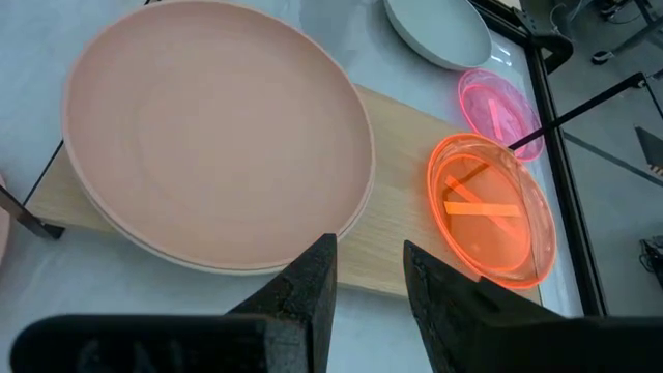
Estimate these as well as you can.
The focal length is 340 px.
The distance between the lens and the spot at pixel (537, 79) is 573 mm.
Measured from the camera, the spot at pixel (83, 258) is 219 mm away.
The distance from the camera to the spot at pixel (27, 314) is 197 mm.
